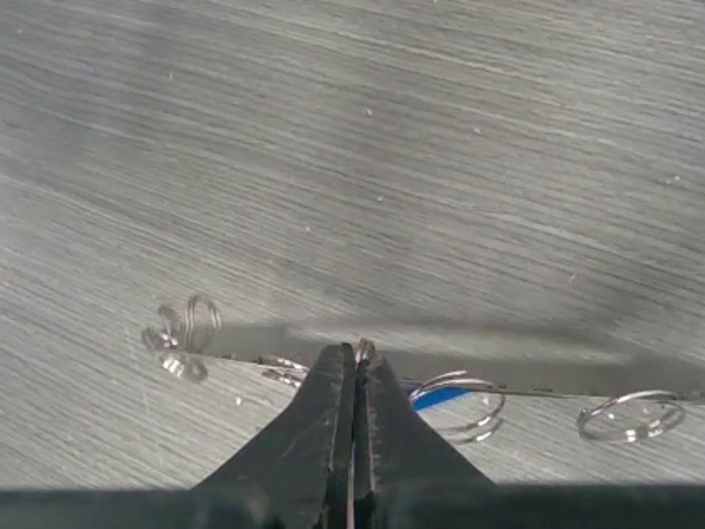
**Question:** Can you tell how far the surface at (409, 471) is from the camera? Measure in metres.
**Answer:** 0.084 m or so.

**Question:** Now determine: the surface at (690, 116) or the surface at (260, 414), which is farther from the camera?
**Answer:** It would be the surface at (260, 414).

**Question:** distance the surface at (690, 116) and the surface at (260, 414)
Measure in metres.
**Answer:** ~0.200 m

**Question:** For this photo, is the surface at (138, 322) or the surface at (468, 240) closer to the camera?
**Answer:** That would be the surface at (468, 240).

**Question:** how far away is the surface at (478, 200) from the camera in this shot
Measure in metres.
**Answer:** I'd say 0.274 m.

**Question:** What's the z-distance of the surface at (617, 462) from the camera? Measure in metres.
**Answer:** Roughly 0.251 m.

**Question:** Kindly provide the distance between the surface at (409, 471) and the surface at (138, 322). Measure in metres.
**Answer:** 0.261 m

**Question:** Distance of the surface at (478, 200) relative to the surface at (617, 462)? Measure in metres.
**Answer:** Around 0.107 m.

